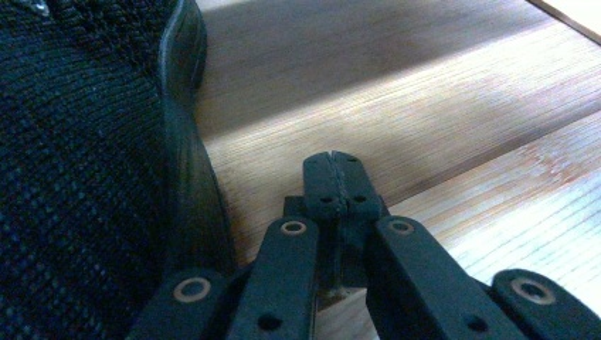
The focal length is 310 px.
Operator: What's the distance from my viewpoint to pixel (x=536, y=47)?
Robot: around 15.9 centimetres
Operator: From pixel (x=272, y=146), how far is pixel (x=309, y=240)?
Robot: around 6.8 centimetres
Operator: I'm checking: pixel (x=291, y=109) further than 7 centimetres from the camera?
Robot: yes
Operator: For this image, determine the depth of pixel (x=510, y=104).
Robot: around 13.9 centimetres
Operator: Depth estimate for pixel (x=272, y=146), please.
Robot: around 12.8 centimetres
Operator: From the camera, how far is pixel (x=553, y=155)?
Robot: around 11.8 centimetres
